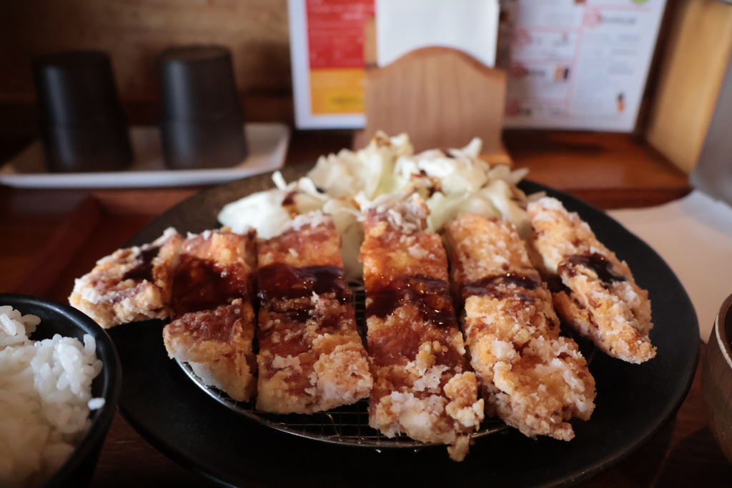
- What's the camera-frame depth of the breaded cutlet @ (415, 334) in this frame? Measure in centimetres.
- The picture puts the breaded cutlet @ (415, 334) at a depth of 26.3 cm.
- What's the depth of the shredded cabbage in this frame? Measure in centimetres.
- The picture puts the shredded cabbage at a depth of 38.1 cm.
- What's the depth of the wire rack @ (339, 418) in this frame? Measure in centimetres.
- The picture puts the wire rack @ (339, 418) at a depth of 25.2 cm.
